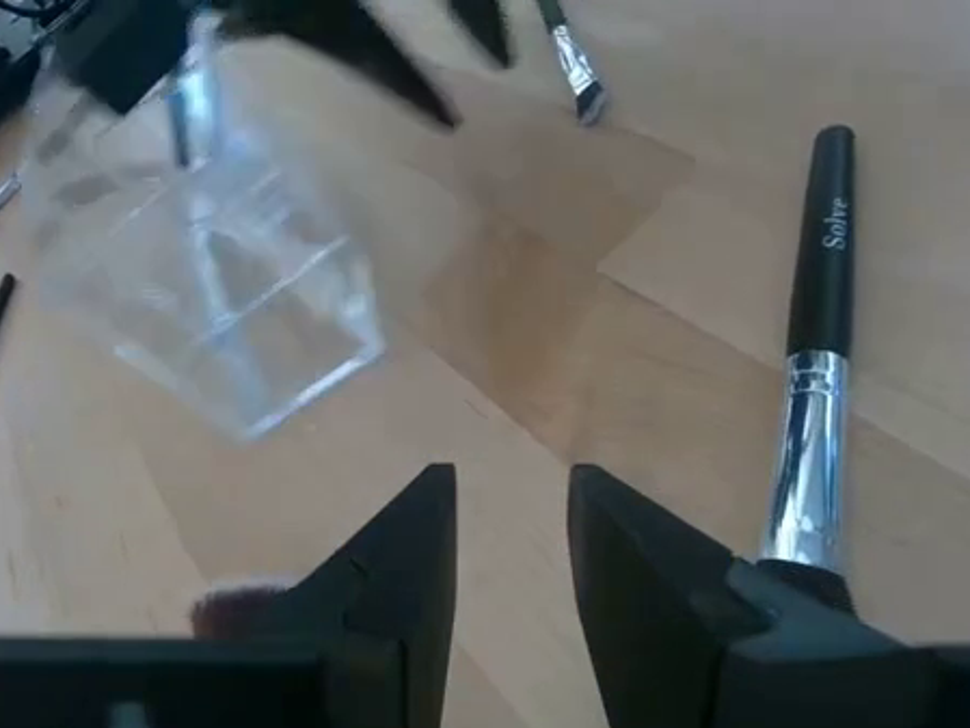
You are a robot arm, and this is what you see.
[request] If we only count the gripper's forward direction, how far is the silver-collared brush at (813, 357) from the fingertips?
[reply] 4.7 centimetres
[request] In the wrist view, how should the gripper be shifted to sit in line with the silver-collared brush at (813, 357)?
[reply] 6.7 centimetres to the right, then 1.0 centimetres up
